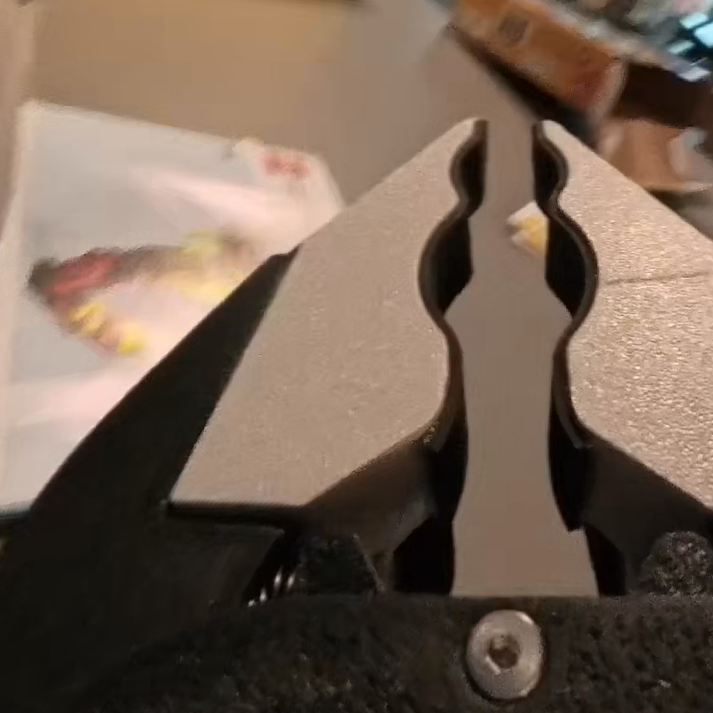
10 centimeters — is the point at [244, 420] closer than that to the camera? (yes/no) yes
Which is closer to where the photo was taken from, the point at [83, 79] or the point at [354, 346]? the point at [354, 346]
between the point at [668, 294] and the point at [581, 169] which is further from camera the point at [581, 169]
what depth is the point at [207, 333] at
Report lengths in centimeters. 9.2 centimeters
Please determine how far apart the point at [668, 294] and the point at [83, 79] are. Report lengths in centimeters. 24.2 centimeters
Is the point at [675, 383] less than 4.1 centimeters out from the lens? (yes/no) no
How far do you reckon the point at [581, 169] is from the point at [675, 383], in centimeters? 4.7 centimeters
